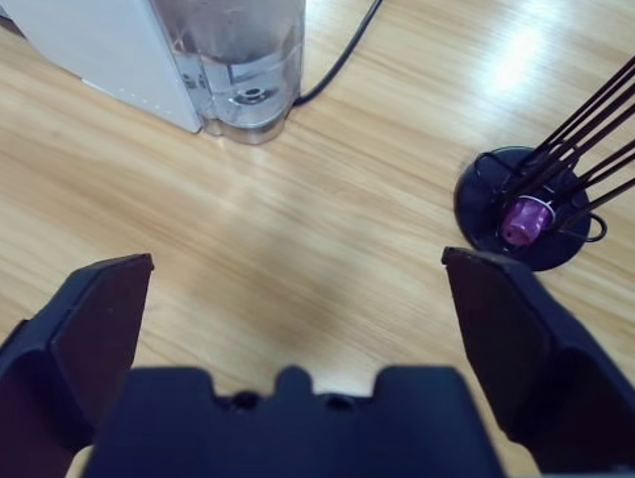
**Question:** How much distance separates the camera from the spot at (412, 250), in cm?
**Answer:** About 33.6 centimeters from the camera.

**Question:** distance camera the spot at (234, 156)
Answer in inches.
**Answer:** Close to 14.0 inches.

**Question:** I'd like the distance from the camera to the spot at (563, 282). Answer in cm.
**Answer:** Its depth is about 33.5 centimeters.

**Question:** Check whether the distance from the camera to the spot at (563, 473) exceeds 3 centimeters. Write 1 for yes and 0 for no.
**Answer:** 1

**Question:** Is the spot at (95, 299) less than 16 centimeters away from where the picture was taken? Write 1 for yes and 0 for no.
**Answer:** 1

